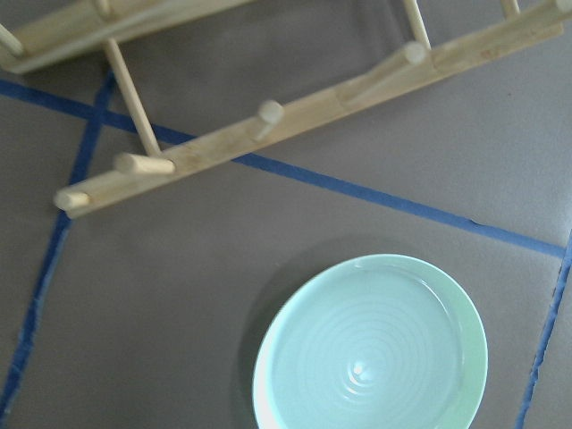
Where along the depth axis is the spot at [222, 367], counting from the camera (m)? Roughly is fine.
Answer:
Around 0.31 m.
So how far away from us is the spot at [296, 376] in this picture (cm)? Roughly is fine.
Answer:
31 cm or so.
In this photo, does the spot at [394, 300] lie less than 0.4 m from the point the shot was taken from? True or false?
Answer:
True.
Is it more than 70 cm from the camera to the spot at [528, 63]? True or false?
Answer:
False.
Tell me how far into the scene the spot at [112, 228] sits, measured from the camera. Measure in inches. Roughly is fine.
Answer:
Roughly 11 in.
